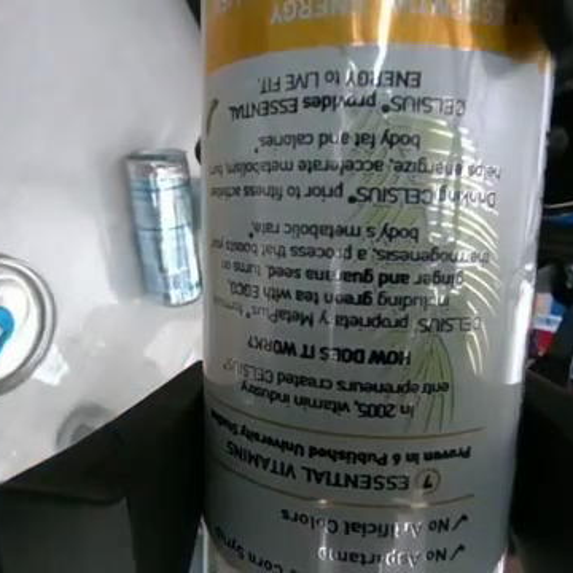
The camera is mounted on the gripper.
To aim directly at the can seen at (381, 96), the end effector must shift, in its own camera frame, up.
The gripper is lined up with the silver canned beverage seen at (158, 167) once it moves 117 millimetres to the left and 7 millimetres up.
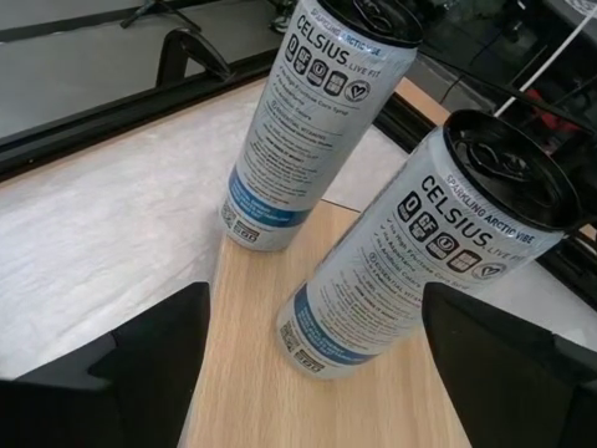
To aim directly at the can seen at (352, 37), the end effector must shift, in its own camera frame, up.
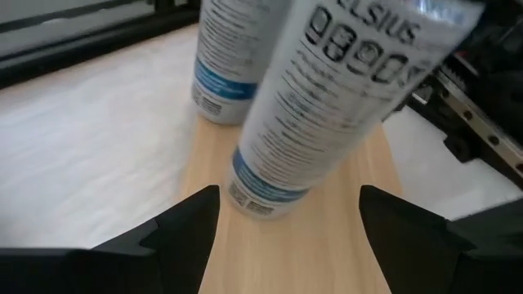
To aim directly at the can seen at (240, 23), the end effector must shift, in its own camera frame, up.
